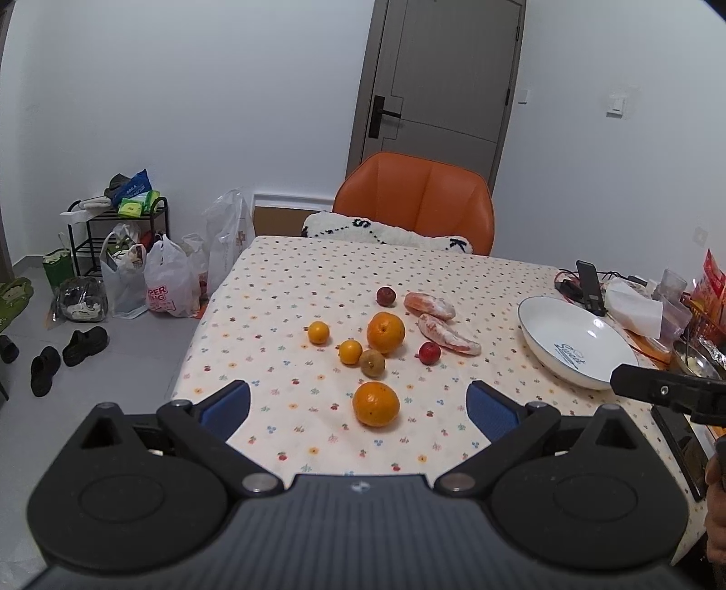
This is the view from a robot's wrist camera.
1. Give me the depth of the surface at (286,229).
1.77m
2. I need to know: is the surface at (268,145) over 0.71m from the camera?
yes
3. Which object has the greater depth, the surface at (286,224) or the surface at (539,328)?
the surface at (286,224)
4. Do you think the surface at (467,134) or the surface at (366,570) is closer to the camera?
the surface at (366,570)
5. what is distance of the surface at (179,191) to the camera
1.64m
